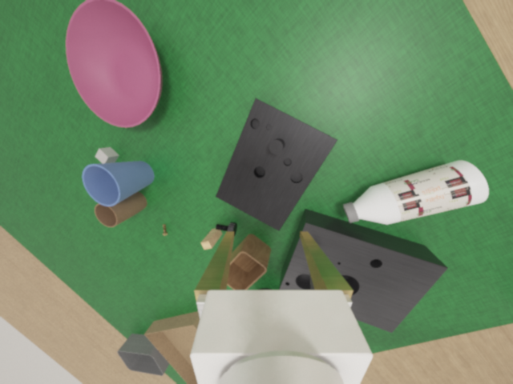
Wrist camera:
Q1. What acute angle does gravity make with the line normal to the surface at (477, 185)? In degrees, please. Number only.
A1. 15

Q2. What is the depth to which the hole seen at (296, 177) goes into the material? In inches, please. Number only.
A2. 0.3

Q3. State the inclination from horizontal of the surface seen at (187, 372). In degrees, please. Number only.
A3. 90

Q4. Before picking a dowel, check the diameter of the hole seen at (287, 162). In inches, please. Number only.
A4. 0.5

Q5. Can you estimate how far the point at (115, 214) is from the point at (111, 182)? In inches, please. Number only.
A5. 2.4

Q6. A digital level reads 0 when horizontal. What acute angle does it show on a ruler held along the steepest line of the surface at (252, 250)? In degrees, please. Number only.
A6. 90

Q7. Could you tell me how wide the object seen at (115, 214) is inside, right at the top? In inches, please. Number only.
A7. 1.8

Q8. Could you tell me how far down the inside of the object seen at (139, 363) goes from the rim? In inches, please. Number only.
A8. 2.0

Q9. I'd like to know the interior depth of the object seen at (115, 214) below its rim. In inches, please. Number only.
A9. 2.6

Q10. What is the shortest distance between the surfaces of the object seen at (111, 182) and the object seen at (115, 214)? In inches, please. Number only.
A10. 0.4

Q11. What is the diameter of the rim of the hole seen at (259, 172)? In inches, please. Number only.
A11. 0.8

